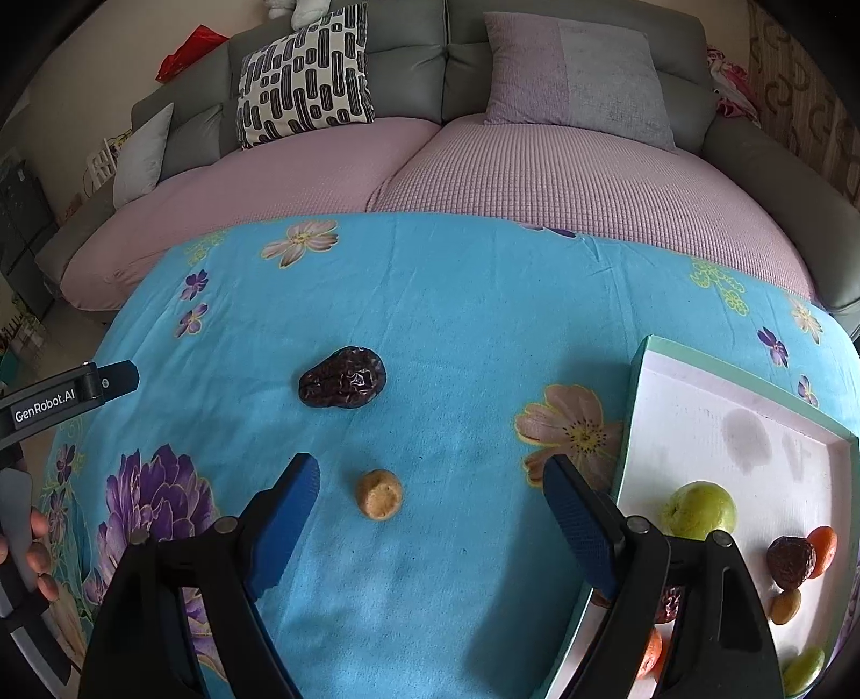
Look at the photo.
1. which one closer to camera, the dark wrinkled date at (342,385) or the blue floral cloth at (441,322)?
dark wrinkled date
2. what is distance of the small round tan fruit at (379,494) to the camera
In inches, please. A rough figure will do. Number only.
6
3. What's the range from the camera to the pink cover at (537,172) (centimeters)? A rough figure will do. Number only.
36
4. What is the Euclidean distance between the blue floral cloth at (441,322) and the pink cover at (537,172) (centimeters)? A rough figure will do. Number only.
29
